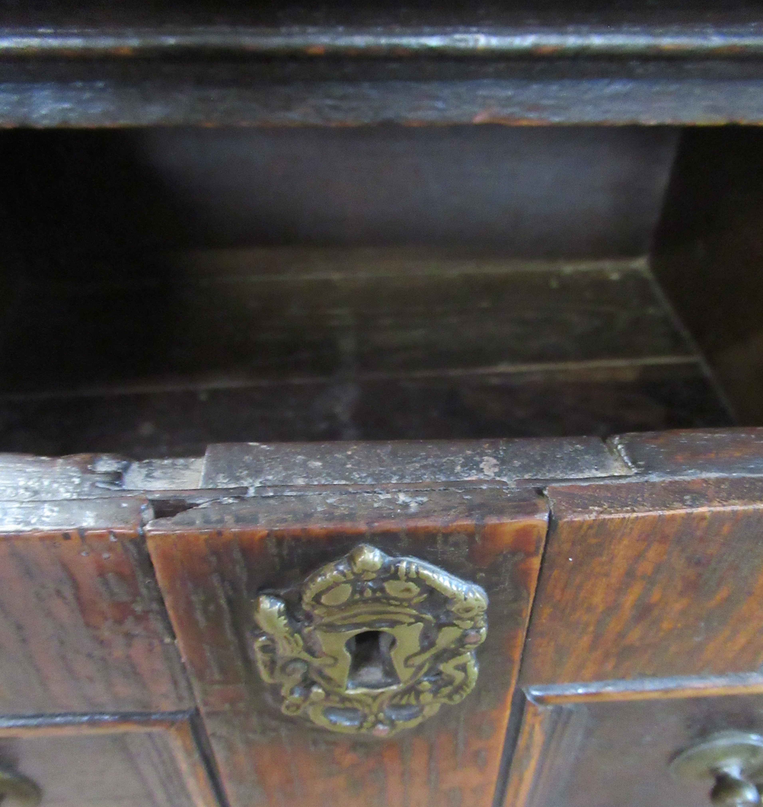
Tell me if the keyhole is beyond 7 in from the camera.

Yes

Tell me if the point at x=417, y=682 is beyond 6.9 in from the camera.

Yes

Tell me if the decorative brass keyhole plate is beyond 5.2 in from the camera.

Yes

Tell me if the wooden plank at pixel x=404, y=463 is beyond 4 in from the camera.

Yes

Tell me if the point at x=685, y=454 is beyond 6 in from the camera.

Yes

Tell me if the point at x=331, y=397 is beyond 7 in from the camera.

Yes

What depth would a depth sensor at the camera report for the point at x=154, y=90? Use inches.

Around 9.6 in

